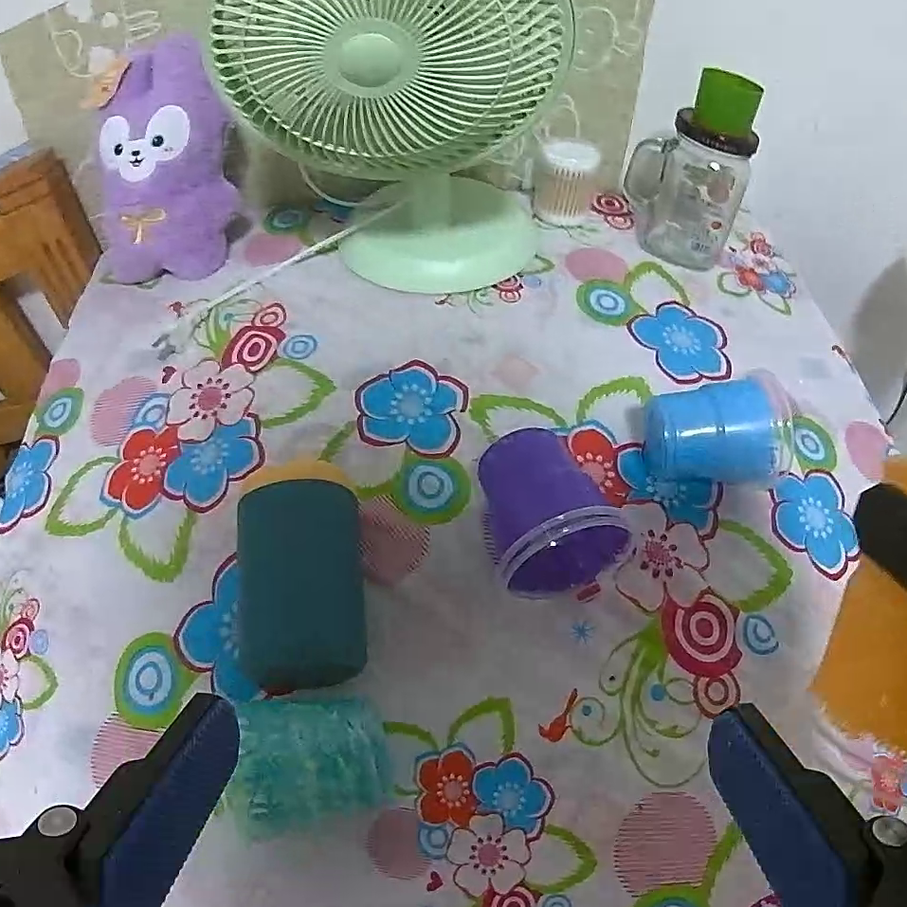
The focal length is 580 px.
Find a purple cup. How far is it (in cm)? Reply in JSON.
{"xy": [550, 529], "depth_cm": 26.3}
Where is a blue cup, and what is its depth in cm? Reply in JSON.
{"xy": [718, 431], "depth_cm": 31.4}
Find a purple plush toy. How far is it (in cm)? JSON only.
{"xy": [171, 204], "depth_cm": 38.1}
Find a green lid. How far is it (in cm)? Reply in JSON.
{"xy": [729, 97], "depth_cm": 32.2}
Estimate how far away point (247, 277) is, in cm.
44.8
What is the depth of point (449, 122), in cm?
27.6
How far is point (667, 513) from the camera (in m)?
0.349
